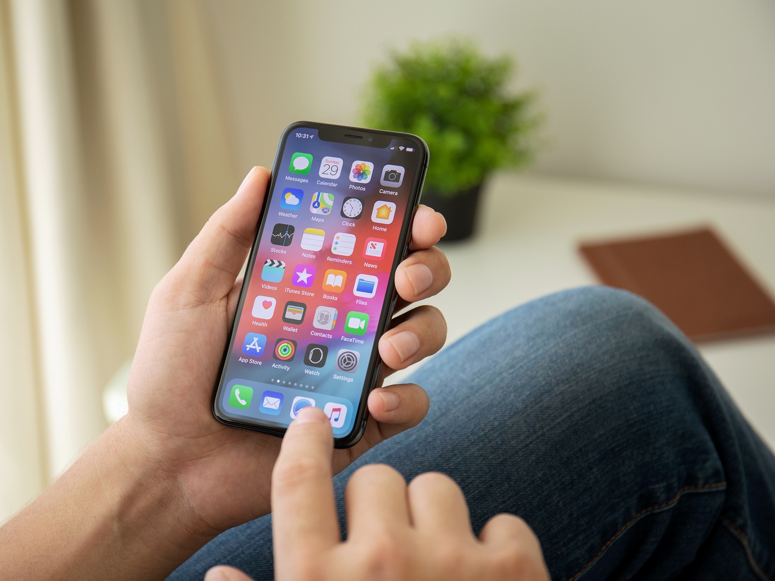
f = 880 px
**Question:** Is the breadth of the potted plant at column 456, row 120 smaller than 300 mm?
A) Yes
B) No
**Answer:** A)

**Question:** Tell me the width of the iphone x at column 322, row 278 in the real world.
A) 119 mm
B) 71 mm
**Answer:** B)

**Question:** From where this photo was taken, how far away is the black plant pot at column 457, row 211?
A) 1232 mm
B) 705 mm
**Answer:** B)

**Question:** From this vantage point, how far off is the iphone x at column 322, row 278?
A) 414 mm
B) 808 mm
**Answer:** A)

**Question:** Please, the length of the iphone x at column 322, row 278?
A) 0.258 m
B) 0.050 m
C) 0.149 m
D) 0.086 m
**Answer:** C)

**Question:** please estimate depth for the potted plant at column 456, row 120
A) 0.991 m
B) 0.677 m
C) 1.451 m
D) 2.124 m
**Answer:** B)

